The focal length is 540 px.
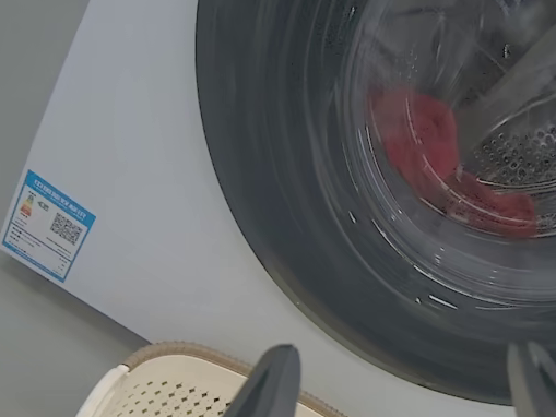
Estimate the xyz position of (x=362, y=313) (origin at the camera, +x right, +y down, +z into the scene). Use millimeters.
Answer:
(63, 81, 403)

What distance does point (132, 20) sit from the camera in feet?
1.295

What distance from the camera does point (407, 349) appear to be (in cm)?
40.3

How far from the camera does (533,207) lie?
41.8 cm

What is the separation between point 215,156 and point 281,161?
0.046 meters

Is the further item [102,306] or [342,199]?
[102,306]

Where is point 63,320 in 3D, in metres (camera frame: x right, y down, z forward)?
(-0.200, 0.109, 0.553)

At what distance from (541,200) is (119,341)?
42.3 cm

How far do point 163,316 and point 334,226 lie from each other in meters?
0.217

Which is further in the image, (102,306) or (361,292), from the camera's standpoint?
(102,306)

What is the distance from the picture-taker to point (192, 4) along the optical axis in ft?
1.234

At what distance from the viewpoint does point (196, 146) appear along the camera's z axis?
426 mm

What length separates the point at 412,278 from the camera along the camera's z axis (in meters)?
0.391

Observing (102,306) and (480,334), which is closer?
(480,334)

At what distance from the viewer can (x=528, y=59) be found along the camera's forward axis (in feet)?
1.239

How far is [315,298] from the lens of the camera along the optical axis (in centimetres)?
41.1

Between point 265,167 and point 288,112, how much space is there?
4.0cm

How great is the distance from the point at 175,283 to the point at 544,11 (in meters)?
0.369

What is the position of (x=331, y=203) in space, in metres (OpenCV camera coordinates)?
(0.038, -0.002, 0.390)

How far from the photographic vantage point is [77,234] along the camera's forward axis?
505mm

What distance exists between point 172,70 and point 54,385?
0.977ft
